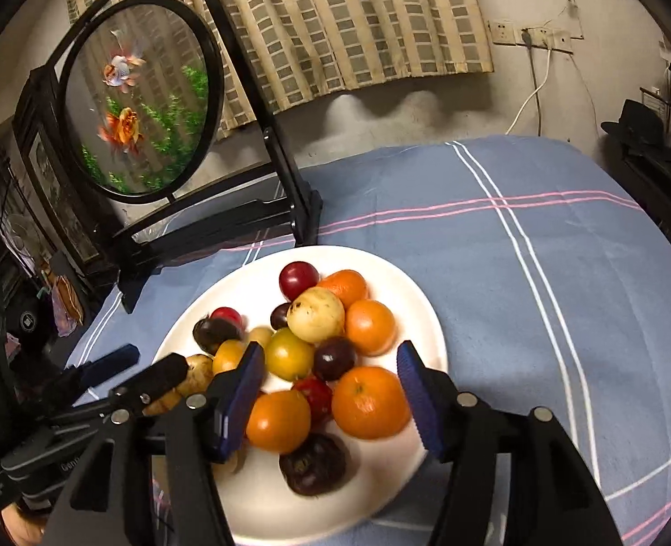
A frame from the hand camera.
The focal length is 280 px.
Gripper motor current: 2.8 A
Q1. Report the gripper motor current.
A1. The gripper motor current is 2.8 A.

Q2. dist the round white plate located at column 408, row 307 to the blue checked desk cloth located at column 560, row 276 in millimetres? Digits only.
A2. 136

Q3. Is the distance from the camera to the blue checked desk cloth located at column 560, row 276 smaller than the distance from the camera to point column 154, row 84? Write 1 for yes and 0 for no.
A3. 1

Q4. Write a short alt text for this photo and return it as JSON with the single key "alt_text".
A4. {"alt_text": "A robot gripper reaching over a white plate of assorted fruit on a blue cloth with white and pink stripes."}

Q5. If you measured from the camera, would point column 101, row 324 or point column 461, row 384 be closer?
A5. point column 461, row 384

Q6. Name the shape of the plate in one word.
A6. Round

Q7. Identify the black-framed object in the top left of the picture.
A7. It is a decorative panel on a black stand, showing orange fish and green plants.

